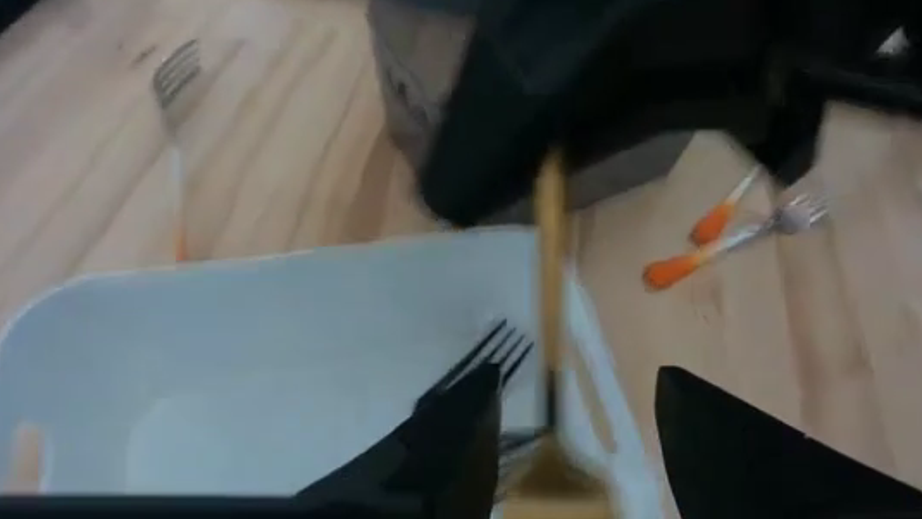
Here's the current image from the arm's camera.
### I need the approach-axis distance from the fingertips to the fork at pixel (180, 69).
~29.7 cm

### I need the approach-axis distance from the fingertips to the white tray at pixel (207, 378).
~12.7 cm

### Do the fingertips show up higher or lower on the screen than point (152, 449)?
higher

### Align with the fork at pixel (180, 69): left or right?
left

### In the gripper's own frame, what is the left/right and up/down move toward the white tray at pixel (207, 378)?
16.0 cm left and 6.4 cm down

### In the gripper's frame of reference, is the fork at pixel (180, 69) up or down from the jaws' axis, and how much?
7.4 cm up

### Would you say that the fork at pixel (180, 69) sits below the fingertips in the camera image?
no

